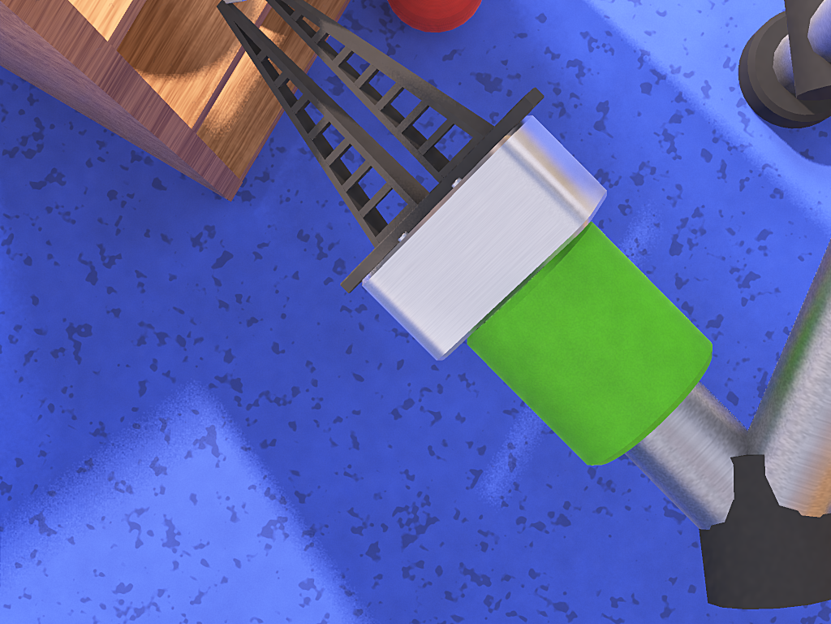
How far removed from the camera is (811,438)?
0.562 m

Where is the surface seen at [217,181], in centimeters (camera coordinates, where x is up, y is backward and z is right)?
(8.2, -87.4, -12.4)

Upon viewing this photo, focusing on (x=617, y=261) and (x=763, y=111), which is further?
(x=763, y=111)

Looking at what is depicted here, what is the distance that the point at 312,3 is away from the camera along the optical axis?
94.6cm

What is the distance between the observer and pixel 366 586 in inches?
37.30

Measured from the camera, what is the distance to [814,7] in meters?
0.835

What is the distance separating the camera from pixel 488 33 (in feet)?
3.152

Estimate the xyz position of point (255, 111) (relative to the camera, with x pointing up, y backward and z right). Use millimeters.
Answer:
(135, -943, -108)

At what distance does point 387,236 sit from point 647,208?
398 mm

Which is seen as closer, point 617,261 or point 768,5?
point 617,261

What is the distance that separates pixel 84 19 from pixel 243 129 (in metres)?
0.445

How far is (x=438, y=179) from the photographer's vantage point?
58.4cm

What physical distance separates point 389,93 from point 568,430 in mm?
159

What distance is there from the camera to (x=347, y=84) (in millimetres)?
586

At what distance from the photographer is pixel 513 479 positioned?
0.950m

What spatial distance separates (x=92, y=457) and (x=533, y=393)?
462 millimetres

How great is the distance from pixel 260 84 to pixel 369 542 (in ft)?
1.046

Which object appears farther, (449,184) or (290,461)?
(290,461)

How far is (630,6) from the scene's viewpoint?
962 millimetres

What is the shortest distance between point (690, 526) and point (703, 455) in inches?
15.16

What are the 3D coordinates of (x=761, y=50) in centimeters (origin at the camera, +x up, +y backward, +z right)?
(17.3, -92.5, 22.9)
